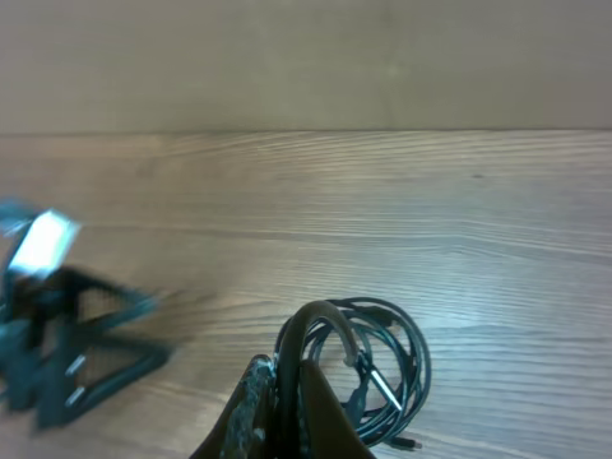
Point (x=244, y=435) nearer to the lens than point (x=365, y=407)? (yes/no) Answer: Yes
distance from camera to point (x=347, y=208) (centimetres)? Number only. Answer: 56
What depth would a depth sensor at the camera report for point (x=265, y=371) (centimetres)? Number only. Answer: 8
How far into the scene is point (x=184, y=399), counting from the camera (centimetres)? Number only. Answer: 51
Measure the straight-line distance from point (x=244, y=435) to point (x=93, y=126). [centimetres] Number only. Answer: 76
How far away from the viewer does point (x=186, y=139) sit (centimetres)? Number only. Answer: 67
What's the camera depth reading for point (x=93, y=126) (centimetres)? Number only. Answer: 70
